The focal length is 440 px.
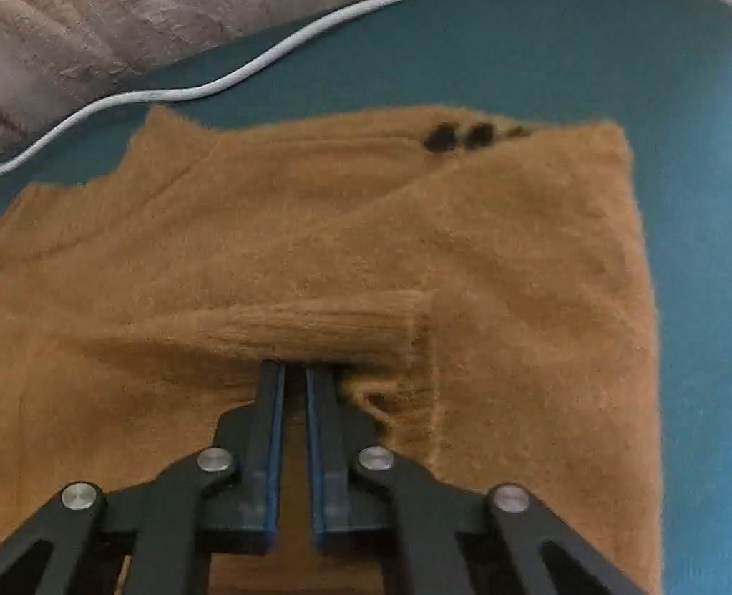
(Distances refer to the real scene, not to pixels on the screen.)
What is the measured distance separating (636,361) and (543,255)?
4.1cm

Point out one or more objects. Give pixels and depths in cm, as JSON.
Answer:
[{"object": "sweater", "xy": [232, 275], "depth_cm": 14.2}]

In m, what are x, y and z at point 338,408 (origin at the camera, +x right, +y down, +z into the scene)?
(-0.006, 0.025, 0.097)

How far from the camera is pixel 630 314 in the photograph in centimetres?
10.7

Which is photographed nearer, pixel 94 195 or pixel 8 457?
pixel 8 457

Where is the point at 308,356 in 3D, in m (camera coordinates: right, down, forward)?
(-0.015, 0.015, 0.113)

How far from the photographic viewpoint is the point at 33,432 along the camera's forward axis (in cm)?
13.1

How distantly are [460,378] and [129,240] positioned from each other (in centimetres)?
14.7

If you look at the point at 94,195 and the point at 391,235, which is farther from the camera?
the point at 94,195

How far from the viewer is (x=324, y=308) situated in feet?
0.37

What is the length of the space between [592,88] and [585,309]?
0.407 ft

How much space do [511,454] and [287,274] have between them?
84 millimetres

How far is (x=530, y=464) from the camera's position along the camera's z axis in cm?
9.5

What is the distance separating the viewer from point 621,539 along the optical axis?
3.35 inches

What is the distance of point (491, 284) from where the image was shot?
0.387 feet

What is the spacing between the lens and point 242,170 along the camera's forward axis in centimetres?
17.2

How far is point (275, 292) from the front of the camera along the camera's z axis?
0.13m

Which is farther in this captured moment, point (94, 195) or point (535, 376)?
point (94, 195)
